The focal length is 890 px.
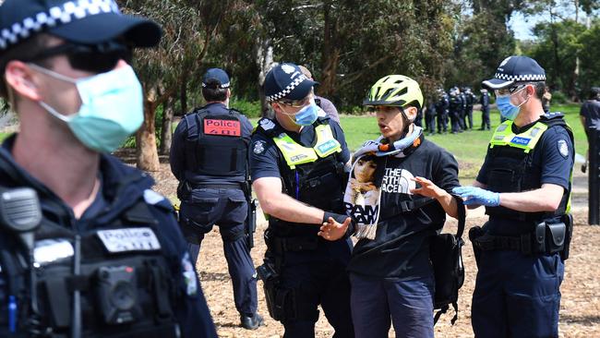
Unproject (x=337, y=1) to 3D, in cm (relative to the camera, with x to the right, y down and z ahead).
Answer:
(97, -436, 2325)

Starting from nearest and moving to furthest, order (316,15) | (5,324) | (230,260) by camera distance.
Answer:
(5,324), (230,260), (316,15)

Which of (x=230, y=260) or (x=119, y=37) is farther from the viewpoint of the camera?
(x=230, y=260)

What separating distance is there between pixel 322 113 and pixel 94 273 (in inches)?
129

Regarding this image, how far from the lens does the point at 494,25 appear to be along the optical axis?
58.1 meters

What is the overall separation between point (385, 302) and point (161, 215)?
2.56m

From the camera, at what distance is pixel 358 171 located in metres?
4.84

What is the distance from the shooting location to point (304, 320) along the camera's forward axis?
517 centimetres

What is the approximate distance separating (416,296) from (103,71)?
2837 millimetres

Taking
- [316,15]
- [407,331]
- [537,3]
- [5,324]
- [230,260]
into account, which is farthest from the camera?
[537,3]

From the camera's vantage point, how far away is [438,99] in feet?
102

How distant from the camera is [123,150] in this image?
2791cm

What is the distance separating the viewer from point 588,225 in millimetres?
12406

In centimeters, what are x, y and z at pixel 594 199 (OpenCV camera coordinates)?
(401, 41, 1219)

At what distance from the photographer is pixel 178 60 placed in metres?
18.9

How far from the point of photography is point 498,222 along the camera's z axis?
512 cm

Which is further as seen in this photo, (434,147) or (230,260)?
(230,260)

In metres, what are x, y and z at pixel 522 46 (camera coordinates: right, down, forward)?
(19.34, -10.66, 77.81)

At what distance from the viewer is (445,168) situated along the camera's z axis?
480 cm

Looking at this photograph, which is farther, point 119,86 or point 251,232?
point 251,232

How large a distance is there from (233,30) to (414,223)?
16.5 m

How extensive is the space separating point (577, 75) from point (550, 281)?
63.2 m

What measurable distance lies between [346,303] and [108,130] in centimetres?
321
